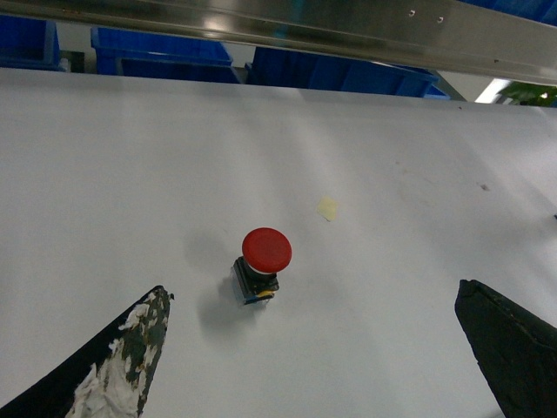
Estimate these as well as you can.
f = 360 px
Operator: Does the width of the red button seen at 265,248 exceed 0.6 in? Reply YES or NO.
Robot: YES.
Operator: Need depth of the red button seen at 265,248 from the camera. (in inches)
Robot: 10.4 in.
